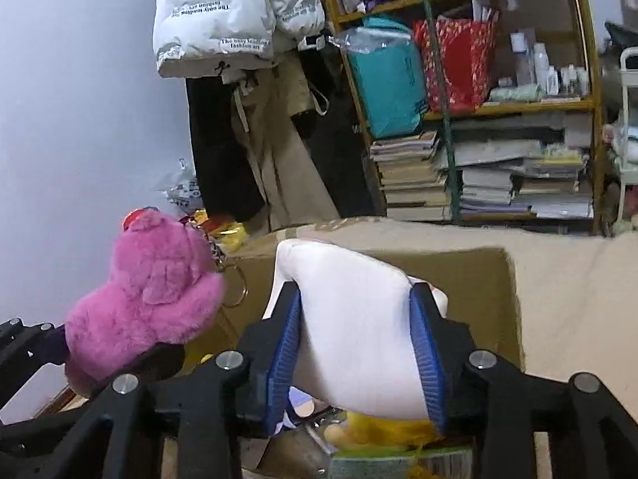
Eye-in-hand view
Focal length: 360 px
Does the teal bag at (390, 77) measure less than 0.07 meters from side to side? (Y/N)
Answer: N
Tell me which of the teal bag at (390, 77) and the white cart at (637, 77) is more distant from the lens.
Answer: teal bag
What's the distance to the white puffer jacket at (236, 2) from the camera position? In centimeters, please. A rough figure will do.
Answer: 68
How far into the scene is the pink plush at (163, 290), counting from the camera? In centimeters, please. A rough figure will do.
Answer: 14
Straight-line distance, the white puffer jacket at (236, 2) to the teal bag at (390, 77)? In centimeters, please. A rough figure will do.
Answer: 43
